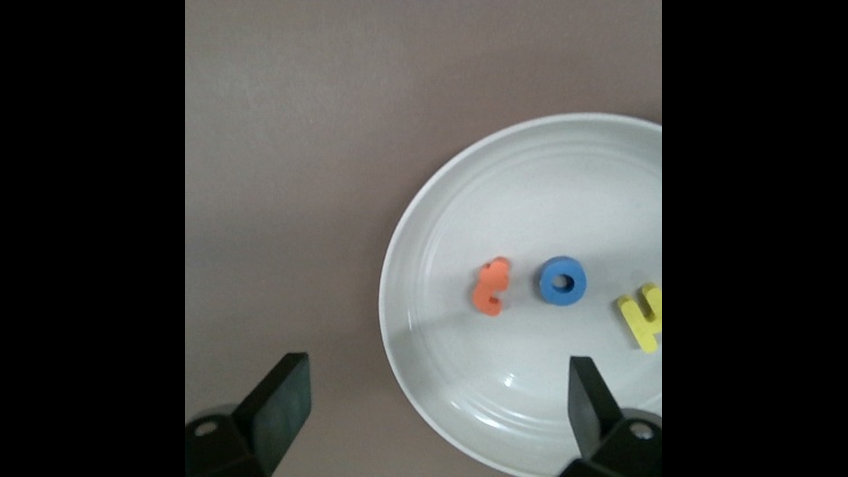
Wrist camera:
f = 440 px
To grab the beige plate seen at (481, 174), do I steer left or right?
right
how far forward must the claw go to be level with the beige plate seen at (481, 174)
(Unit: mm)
62 mm
